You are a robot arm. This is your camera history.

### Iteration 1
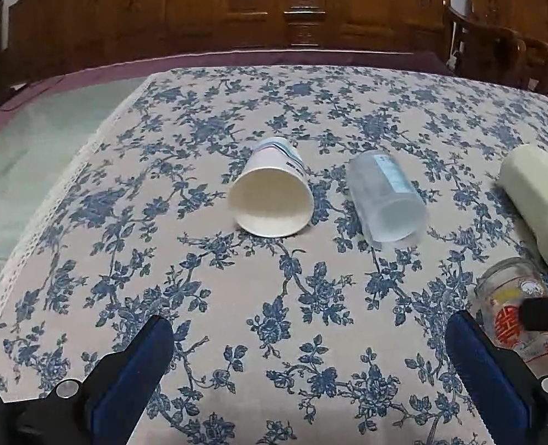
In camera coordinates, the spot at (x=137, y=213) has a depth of 33.0 cm.
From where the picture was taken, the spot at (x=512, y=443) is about 5.4 cm away.

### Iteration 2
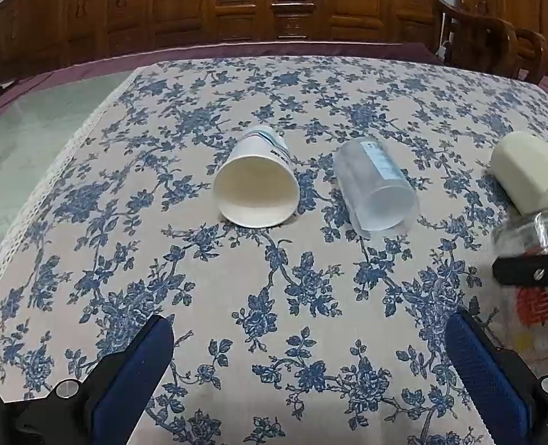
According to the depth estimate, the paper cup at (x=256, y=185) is 27.1 cm from the camera.

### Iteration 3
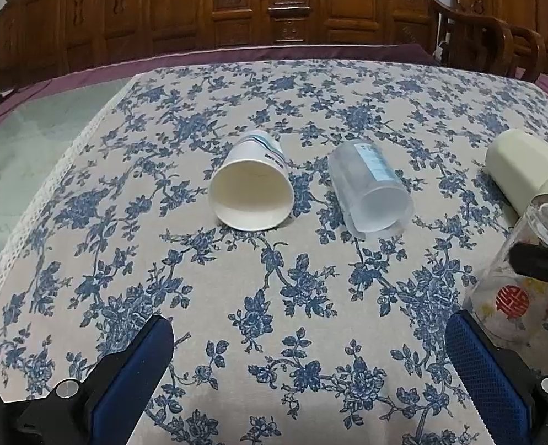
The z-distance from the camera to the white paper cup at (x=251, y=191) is 27.6 cm.
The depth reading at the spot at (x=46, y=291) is 25.2 cm.
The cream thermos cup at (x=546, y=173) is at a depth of 22.7 cm.
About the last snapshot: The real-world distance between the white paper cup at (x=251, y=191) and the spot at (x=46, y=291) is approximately 21.0 cm.
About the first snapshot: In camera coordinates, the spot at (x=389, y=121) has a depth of 46.2 cm.
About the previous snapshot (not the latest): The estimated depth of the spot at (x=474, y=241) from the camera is 26.9 cm.
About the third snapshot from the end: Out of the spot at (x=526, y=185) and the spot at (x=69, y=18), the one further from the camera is the spot at (x=69, y=18).
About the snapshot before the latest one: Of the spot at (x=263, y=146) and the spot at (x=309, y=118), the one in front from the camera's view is the spot at (x=263, y=146).
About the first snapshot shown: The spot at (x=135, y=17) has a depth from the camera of 115.0 cm.
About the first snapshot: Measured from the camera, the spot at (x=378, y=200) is 25.8 cm away.
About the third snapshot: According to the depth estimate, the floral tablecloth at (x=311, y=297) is 24.3 cm from the camera.
